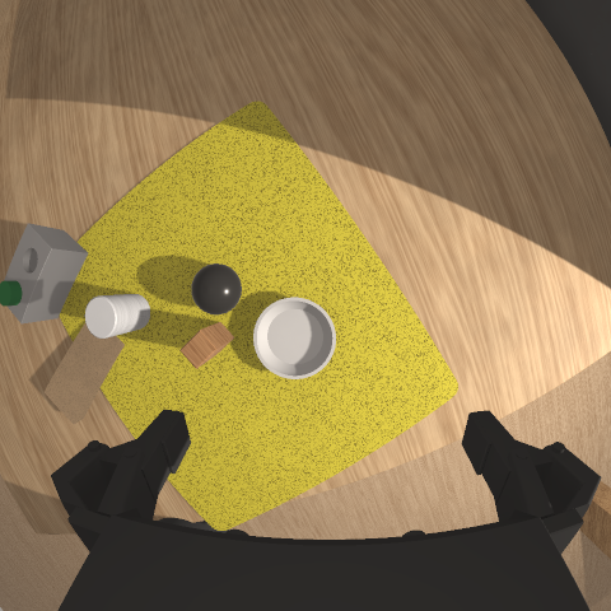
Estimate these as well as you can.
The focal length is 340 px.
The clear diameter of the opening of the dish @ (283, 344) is 64 mm.
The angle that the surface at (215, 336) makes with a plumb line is 1°.
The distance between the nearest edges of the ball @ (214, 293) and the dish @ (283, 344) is 22 mm.
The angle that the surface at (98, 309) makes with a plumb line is 90°.
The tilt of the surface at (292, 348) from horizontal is 0°.
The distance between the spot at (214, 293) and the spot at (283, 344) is 78 mm.
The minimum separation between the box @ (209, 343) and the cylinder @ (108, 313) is 58 mm.
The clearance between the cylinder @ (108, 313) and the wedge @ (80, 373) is 18 mm.
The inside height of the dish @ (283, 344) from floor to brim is 11 mm.
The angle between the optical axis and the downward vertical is 4°.
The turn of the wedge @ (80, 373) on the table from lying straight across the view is 51°.
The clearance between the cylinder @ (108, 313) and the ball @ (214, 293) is 55 mm.
